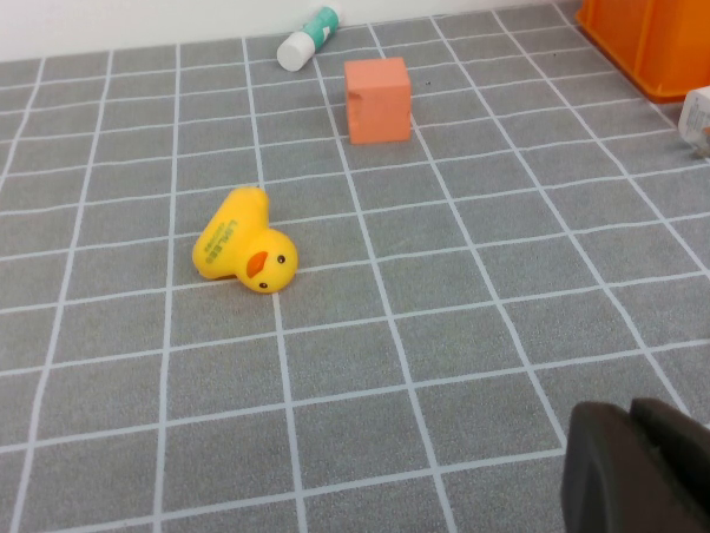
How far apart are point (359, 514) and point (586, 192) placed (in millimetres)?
223

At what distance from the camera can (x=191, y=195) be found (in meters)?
0.40

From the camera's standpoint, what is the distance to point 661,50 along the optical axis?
0.44 m

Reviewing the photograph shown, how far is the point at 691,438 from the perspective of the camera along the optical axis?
0.317 ft

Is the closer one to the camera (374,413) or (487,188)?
(374,413)

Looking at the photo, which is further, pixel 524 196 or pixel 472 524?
pixel 524 196

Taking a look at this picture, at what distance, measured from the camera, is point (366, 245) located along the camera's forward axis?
0.36m

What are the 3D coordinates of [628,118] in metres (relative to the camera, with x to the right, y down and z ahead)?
(0.166, -0.090, 0.440)

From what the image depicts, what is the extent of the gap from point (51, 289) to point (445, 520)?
0.712 ft

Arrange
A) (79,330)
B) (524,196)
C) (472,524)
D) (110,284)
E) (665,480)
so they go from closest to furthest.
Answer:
(665,480)
(472,524)
(79,330)
(110,284)
(524,196)

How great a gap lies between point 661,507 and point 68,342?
0.936 feet

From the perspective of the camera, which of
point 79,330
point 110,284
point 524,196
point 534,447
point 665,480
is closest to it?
point 665,480

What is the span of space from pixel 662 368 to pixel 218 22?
1.383 feet

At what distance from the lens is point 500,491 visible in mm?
250

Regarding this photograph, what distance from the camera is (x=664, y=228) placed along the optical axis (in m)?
0.36

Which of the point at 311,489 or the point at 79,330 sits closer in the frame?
the point at 311,489

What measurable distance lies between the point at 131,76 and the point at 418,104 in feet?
0.70

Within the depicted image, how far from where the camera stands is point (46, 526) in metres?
0.25

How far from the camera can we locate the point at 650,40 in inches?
17.47

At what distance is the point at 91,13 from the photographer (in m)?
0.54

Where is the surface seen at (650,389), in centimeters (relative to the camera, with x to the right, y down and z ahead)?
(11.5, 4.8, 28.2)

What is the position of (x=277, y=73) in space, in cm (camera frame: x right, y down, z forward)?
(-5.5, -13.8, 51.3)

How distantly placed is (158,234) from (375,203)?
116mm
